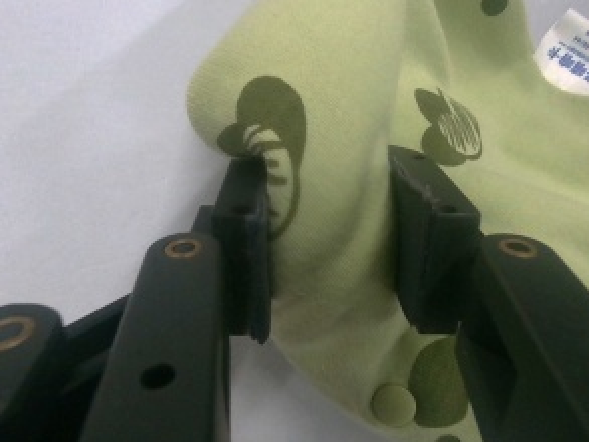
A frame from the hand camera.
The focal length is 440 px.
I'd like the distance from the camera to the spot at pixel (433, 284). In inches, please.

3.1

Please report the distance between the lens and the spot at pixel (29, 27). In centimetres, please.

11.8

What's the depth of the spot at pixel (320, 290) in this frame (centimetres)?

8.8

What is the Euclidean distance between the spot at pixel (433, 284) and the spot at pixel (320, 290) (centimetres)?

2.2

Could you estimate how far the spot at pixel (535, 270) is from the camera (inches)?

2.6

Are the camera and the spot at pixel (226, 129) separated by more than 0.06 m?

Yep.

